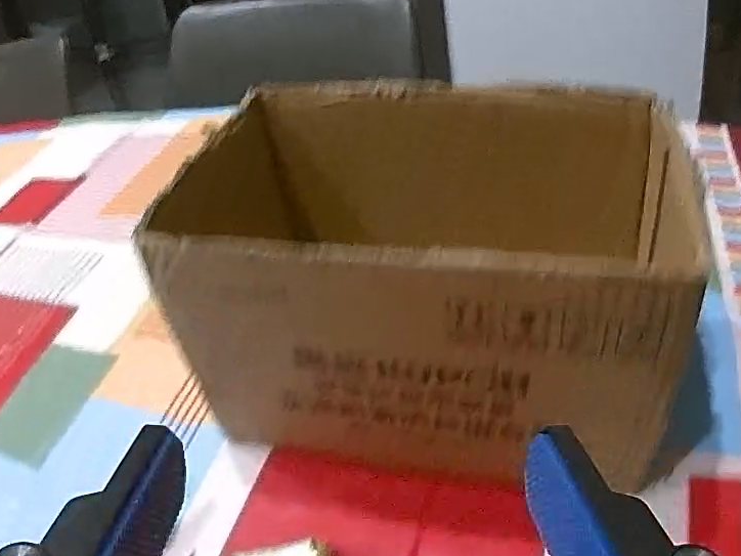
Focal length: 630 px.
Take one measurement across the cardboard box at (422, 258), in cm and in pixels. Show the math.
Real size: about 20.2 cm
Opposite edges: (404, 467), (438, 84)
Size in the image = sqrt((438 - 404)^2 + (467 - 84)^2) = 385 px
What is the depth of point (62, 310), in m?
0.48
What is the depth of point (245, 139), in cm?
35.0
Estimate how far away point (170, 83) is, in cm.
83.5
